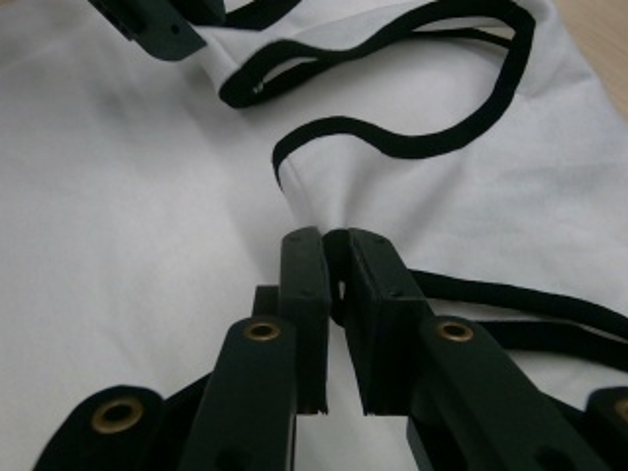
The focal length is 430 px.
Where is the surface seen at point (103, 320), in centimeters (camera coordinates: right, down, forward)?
(-6.7, 2.7, 13.1)

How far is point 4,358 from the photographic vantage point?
0.123m

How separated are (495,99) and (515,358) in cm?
12.3

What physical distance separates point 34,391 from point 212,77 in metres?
0.128

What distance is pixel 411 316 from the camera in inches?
2.93

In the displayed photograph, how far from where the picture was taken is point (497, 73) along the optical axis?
20.8 cm

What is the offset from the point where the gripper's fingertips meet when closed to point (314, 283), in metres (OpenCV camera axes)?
(-0.003, 0.002, -0.035)

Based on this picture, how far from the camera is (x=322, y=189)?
154mm

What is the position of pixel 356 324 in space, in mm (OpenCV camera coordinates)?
(8, 18, 86)

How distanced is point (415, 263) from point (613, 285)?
0.212 feet

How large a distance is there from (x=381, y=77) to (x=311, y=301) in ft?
0.515

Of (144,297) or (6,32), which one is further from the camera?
(6,32)

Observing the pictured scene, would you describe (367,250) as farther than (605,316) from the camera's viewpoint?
No

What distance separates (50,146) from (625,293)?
213 millimetres

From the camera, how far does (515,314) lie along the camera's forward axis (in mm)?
132

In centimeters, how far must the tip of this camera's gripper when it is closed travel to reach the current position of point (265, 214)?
5.0

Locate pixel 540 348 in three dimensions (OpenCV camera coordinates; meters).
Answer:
(0.061, 0.031, 0.119)

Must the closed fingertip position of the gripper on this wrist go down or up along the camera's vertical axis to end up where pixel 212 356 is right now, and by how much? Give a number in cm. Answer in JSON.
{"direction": "down", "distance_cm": 3.1}

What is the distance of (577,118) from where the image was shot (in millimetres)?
190

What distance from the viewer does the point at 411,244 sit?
0.468ft

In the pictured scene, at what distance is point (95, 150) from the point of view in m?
0.166

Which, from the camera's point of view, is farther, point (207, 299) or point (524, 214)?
point (524, 214)

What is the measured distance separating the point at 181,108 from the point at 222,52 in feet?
0.106

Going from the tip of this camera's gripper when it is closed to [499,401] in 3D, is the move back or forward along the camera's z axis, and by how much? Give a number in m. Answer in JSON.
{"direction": "back", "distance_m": 0.057}

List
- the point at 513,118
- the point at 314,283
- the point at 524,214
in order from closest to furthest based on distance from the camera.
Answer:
the point at 314,283, the point at 524,214, the point at 513,118

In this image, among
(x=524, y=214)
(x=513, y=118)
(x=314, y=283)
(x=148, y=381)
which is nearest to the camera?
(x=314, y=283)

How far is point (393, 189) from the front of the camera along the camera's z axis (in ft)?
0.525
